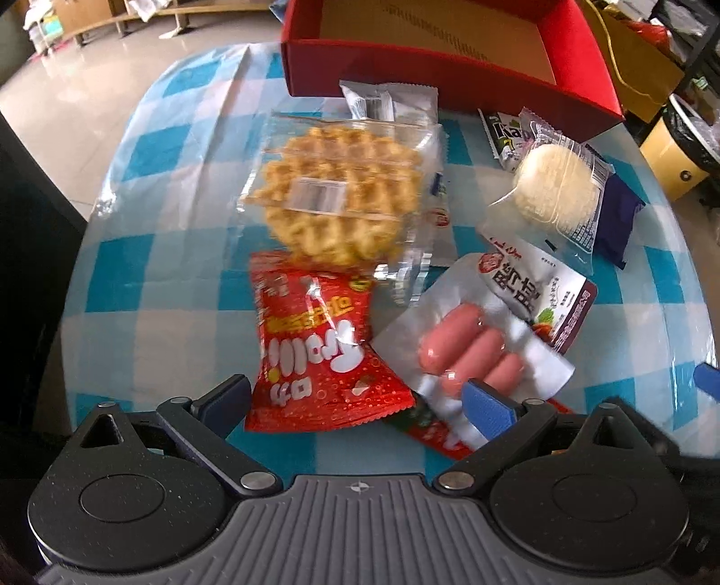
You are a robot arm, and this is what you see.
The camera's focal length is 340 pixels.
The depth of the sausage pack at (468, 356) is 6.1 in.
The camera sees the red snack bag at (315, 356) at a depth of 6.0 in.
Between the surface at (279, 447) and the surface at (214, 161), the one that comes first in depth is the surface at (279, 447).
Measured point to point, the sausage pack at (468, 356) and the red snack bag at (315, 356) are 2.9 in apart.
